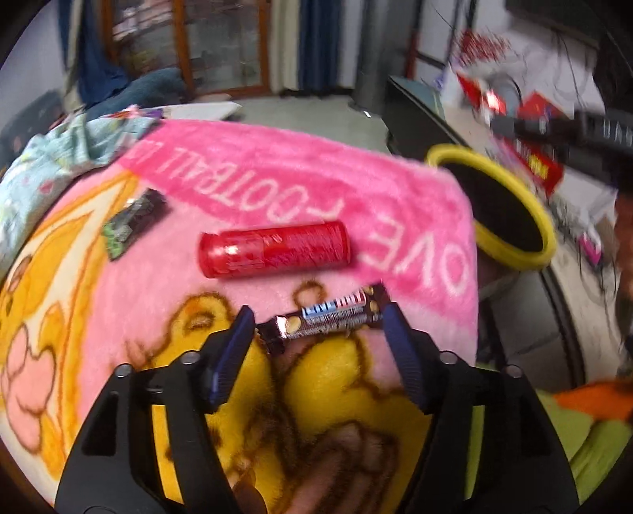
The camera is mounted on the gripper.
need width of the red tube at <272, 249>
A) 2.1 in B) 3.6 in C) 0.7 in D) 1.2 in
D
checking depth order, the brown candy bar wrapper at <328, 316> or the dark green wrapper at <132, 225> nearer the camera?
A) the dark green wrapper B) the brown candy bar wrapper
B
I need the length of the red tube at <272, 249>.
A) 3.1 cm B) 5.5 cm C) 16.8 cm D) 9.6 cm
D
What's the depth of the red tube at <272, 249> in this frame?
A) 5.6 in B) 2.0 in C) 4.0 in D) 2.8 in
A
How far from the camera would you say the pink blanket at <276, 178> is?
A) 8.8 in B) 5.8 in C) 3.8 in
A
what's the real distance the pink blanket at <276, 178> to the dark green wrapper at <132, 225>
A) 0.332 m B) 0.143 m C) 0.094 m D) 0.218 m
B
